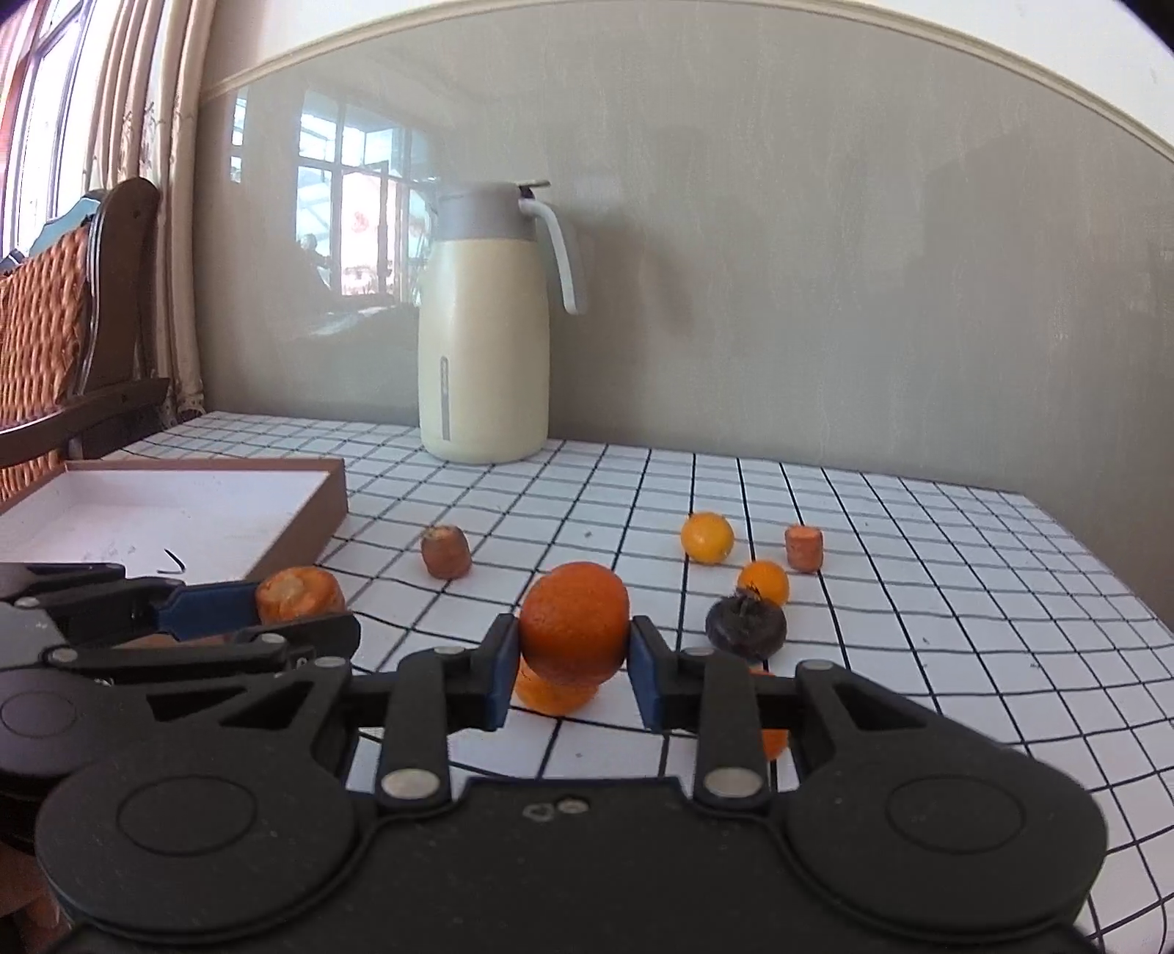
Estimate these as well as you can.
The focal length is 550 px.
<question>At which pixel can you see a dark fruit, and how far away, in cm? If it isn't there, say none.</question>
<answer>[745, 626], 26 centimeters</answer>
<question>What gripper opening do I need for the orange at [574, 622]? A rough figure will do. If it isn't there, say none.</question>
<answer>About 3 centimeters, judging by the image.</answer>
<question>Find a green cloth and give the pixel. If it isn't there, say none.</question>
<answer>none</answer>
